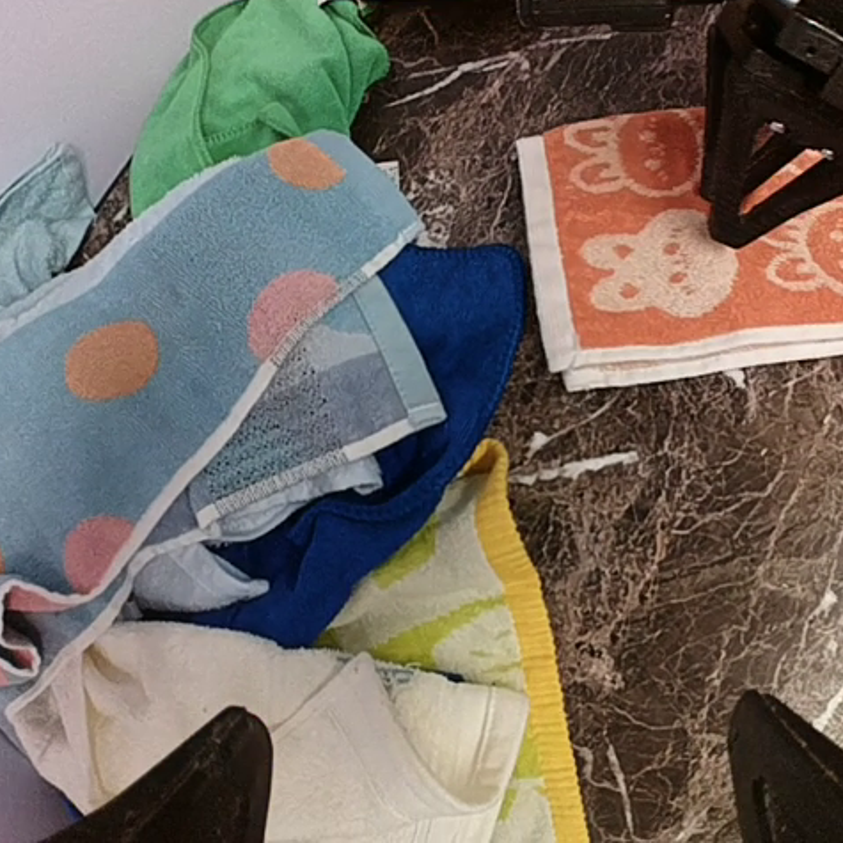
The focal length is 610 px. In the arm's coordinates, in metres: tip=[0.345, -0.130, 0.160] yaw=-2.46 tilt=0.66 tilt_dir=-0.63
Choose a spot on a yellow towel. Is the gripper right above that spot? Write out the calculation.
Yellow towel: at (506, 577)
Spot straight below the gripper: (573, 629)
Error right in the picture ≈ -0.023 m
Error up in the picture ≈ 0.022 m
Picture right, in the arm's axes = (cos(yaw), sin(yaw)) = (cos(-2.46), sin(-2.46)) = (-0.777, -0.630)
Picture up, in the arm's axes = (-sin(yaw), cos(yaw)) = (0.630, -0.777)
Move = error right × picture right + error up × picture up = -0.023 × (-0.777, -0.630) + 0.022 × (0.630, -0.777) = (0.032, -0.003) m
Goal = tip + move = (0.345, -0.130) + (0.032, -0.003) = (0.377, -0.133) m
Distance to move = √(0.032² + (-0.003)²) = 0.032 m
Lined up (within 0.02 m)? 0.032 ≥ 0.02, so no
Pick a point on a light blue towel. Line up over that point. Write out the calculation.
Light blue towel: at (130, 364)
Spot straight below the gripper: (573, 629)
Error right in the picture ≈ -0.171 m
Error up in the picture ≈ 0.107 m
Picture right, in the arm's axes = (cos(yaw), sin(yaw)) = (cos(-2.46), sin(-2.46)) = (-0.777, -0.630)
Picture up, in the arm's axes = (-sin(yaw), cos(yaw)) = (0.630, -0.777)
Move = error right × picture right + error up × picture up = -0.171 × (-0.777, -0.630) + 0.107 × (0.630, -0.777) = (0.200, 0.025) m
Goal = tip + move = (0.345, -0.130) + (0.200, 0.025) = (0.545, -0.105) m
Distance to move = √(0.200² + 0.025²) = 0.202 m
Lined up before moving (within 0.02 m)? 0.202 ≥ 0.02, so no
